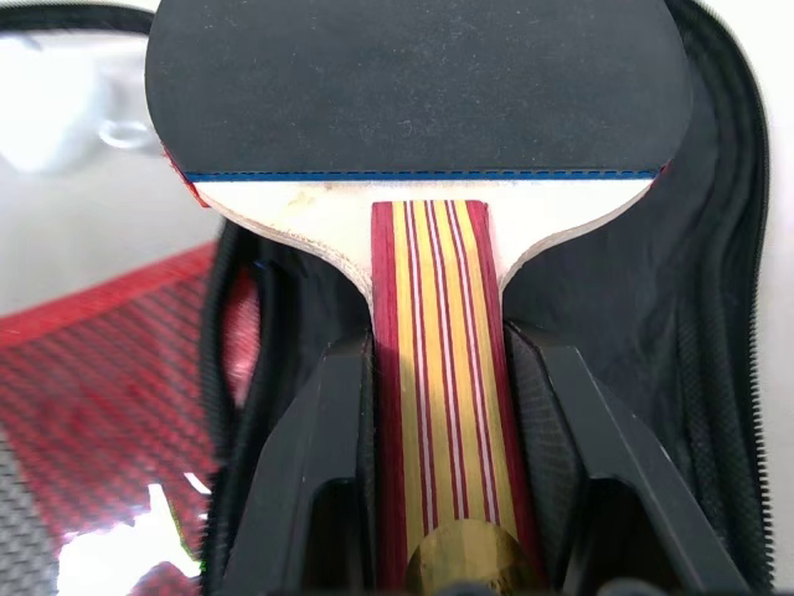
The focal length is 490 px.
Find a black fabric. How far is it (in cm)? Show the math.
Position in the image: (362, 87)
Edge pixels: (147, 88), (687, 88)
Apparent size = 687 - 147 = 540 px
Actual size ~ 13.3 cm
Distance from the camera = focal length * actual size / apparent size = 490 * 13.3 / 540 = 12.1 cm
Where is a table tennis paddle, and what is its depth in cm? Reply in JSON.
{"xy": [419, 143], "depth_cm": 11.1}
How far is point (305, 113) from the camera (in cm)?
11.2
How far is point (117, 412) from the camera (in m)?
0.148
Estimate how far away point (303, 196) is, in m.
0.107
